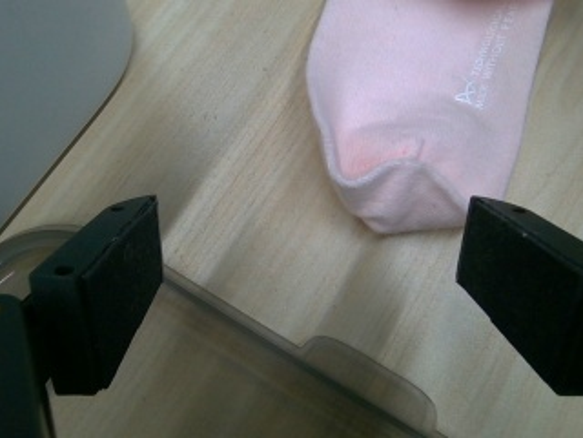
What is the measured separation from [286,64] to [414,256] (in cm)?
8.1

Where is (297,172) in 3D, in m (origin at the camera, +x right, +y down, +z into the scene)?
(0.002, -0.016, 0.134)

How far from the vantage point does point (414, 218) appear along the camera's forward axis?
0.130 metres

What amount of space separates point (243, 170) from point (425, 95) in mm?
71

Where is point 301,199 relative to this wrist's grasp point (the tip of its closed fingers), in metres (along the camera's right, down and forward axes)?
(-0.004, -0.008, 0.020)

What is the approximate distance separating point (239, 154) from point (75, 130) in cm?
5.4

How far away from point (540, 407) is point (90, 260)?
0.132 meters

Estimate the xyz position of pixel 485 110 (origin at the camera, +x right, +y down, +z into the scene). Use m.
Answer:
(0.070, -0.039, 0.143)

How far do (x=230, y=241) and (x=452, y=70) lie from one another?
0.336ft

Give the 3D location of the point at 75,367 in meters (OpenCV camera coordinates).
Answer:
(-0.033, 0.023, 0.060)

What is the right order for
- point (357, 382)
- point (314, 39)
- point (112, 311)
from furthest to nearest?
point (314, 39) > point (357, 382) > point (112, 311)

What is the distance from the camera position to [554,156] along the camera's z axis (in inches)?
5.54

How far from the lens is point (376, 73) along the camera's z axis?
14.4 centimetres

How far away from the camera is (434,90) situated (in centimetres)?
14.4

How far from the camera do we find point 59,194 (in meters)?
0.127

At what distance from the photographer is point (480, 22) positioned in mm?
152

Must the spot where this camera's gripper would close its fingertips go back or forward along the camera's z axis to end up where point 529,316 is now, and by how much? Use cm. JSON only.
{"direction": "back", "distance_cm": 4.0}

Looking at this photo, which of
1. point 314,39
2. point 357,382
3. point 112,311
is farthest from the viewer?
point 314,39

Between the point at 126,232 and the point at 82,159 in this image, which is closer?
the point at 126,232

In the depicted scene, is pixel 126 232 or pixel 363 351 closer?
pixel 126 232

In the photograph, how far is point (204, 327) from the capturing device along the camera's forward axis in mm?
120

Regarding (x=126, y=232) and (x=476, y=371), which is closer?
(x=126, y=232)

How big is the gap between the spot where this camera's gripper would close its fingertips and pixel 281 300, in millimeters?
28

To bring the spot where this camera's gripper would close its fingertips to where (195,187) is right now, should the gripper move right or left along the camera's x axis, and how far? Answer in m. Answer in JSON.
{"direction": "left", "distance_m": 0.039}

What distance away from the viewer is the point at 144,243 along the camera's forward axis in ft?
0.253

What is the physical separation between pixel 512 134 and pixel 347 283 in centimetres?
8.1

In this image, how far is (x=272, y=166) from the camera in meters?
0.133
